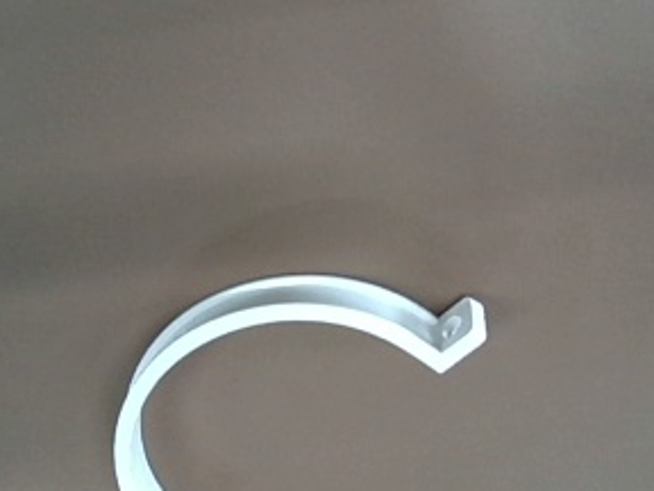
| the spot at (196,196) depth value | 34.2 cm. |
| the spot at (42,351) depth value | 37.2 cm. |
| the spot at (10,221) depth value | 34.5 cm. |
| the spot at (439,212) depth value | 34.8 cm. |
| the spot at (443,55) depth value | 32.0 cm. |
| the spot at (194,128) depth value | 33.0 cm. |
